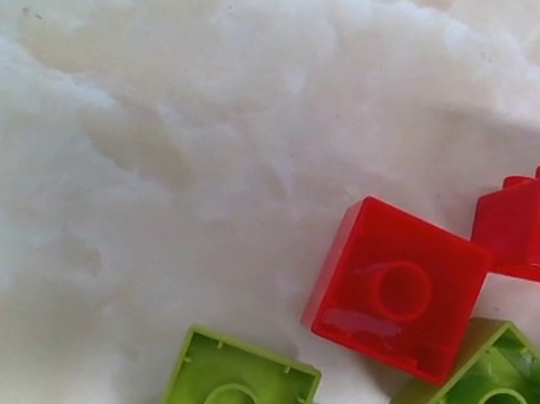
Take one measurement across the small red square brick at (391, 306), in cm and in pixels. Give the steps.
True size ≈ 3.1 cm
Endpoints: (370, 356), (427, 223)
Size in the image = √((427 − 370)² + (356 − 223)²) = 145 px
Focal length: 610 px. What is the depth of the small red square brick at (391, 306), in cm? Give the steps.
Depth = focal length × true size ÷ size in the image = 610 × 3.1 ÷ 145 = 13.0 cm
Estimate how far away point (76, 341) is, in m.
0.14
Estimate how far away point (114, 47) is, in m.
0.14
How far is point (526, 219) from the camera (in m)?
0.13
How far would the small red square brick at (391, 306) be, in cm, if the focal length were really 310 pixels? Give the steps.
Depth = focal length × true size ÷ size in the image = 310 × 3.1 ÷ 145 = 6.6 cm
